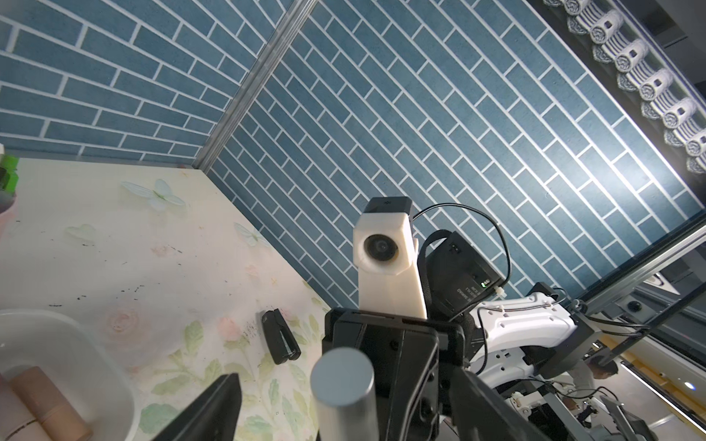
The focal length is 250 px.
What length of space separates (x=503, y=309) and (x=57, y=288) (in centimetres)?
57.4

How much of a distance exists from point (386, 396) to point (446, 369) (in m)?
0.045

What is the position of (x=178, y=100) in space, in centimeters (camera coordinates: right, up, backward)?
(-39.8, 25.6, -56.7)

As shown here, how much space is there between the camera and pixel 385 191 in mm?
691

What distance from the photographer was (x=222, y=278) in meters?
0.502

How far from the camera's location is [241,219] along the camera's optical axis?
716 mm

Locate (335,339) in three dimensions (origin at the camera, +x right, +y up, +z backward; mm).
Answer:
(-12, -76, -163)

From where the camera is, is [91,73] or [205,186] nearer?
[91,73]

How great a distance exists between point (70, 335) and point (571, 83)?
0.928 meters

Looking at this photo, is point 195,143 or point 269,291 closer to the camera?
point 269,291

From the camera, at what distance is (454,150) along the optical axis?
64.4 centimetres

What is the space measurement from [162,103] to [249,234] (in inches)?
13.35

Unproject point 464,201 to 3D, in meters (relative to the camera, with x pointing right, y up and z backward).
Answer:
(0.290, 0.042, -0.659)

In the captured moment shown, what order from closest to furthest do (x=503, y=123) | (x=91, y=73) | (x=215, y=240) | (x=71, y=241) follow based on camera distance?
(x=71, y=241) < (x=91, y=73) < (x=215, y=240) < (x=503, y=123)

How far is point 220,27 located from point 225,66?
91mm

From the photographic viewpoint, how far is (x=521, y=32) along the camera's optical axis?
0.584 m

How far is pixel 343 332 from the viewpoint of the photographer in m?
0.163

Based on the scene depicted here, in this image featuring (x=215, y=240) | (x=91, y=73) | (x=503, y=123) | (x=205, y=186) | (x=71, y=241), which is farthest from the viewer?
(x=205, y=186)

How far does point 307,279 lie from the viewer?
30.73 inches

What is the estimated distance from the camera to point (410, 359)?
13.7 centimetres

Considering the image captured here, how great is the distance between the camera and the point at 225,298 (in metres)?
0.472

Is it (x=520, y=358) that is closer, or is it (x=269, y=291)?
(x=520, y=358)

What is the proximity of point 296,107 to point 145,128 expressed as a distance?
0.352m
